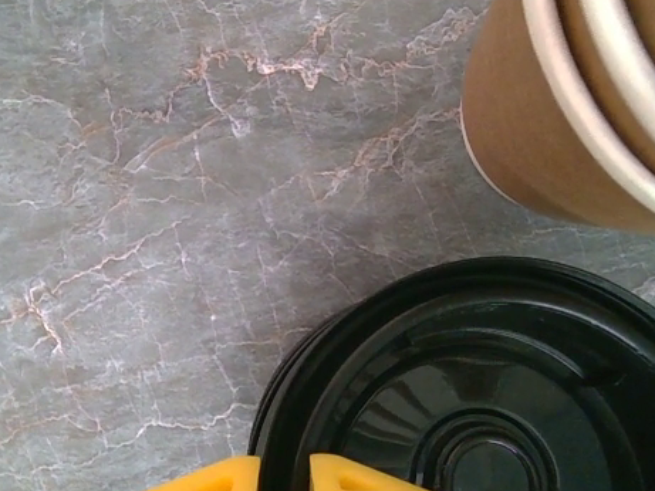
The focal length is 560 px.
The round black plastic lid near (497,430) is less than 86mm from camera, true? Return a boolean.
False
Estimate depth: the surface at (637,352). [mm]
102mm
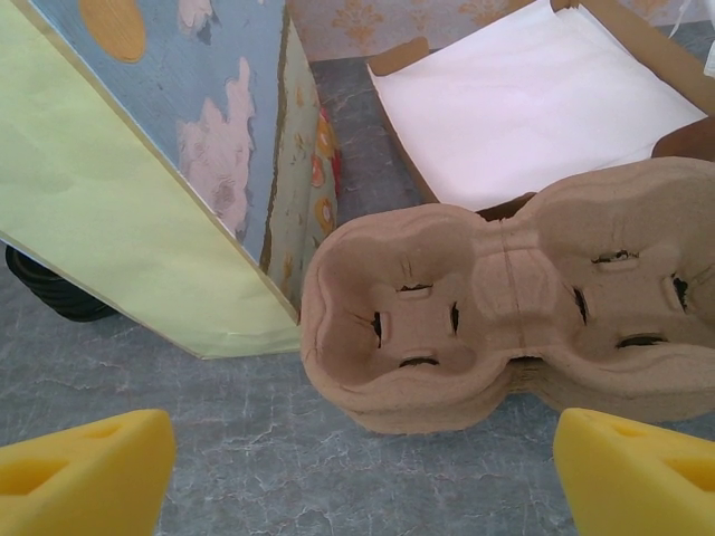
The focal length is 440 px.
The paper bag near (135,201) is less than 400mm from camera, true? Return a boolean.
True
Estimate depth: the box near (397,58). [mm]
414mm
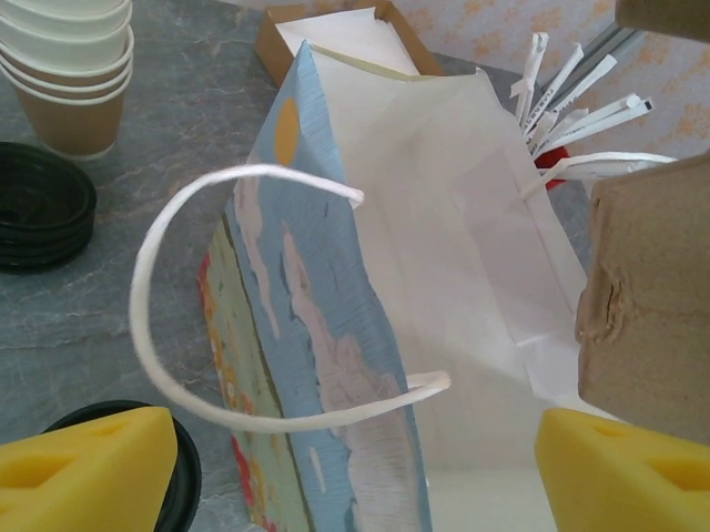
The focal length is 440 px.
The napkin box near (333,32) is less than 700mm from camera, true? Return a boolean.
True
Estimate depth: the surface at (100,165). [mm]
395mm
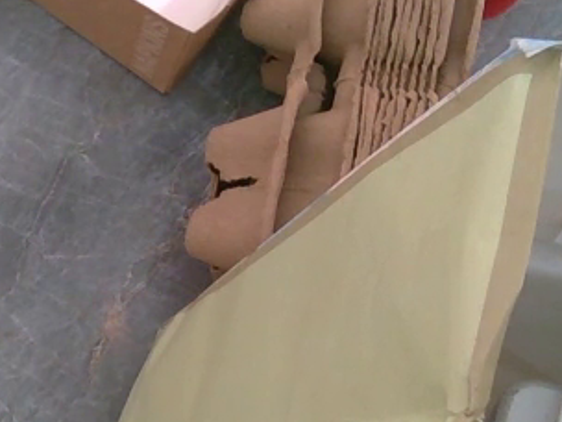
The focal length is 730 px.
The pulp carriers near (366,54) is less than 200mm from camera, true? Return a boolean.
False
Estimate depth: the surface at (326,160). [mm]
301mm
